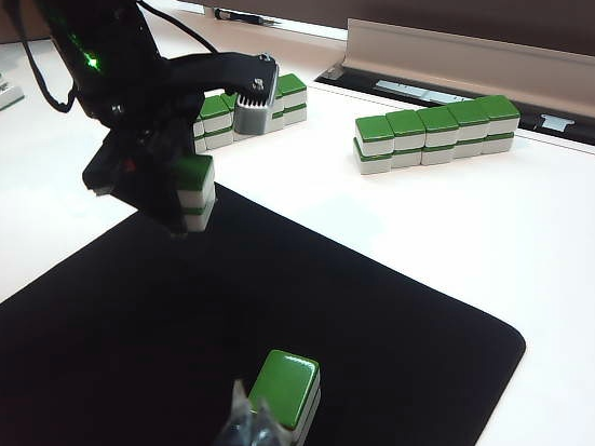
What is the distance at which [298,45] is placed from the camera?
2.569 feet

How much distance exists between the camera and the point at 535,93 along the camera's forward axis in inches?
24.00

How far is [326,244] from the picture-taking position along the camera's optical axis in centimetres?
44.1

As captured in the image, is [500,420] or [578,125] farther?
[578,125]

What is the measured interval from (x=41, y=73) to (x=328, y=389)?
695 millimetres

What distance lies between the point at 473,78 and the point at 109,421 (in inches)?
22.57

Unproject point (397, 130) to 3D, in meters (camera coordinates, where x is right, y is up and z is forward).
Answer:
(0.102, 0.094, 0.497)

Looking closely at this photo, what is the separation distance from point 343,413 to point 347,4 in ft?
1.960

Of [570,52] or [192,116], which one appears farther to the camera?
[570,52]

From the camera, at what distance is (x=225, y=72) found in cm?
30.7

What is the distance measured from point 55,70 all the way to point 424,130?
604mm

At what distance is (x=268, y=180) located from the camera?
0.526 metres

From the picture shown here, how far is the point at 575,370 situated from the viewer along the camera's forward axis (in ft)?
1.110

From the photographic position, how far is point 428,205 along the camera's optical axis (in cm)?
47.6

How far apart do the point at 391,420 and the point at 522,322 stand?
131 mm

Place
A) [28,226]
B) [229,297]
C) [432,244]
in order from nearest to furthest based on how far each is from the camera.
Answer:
[229,297] < [432,244] < [28,226]

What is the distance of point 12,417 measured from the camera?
1.116ft

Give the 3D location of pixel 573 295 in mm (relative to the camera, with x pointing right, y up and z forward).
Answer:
(215, -56, 385)

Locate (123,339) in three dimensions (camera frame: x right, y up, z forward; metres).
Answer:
(-0.134, -0.090, 0.381)

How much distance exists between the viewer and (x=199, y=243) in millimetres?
455

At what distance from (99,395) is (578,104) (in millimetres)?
591

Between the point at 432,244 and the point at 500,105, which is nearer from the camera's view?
the point at 432,244

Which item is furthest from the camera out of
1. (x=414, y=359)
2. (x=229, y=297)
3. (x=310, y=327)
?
(x=229, y=297)
